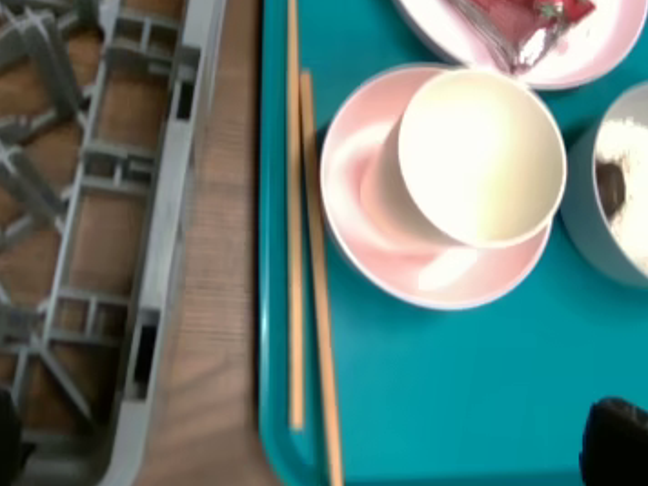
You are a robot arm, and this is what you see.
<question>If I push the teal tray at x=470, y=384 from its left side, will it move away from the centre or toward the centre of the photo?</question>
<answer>away from the centre</answer>
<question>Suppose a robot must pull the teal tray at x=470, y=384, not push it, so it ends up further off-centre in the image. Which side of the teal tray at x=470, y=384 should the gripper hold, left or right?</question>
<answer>right</answer>
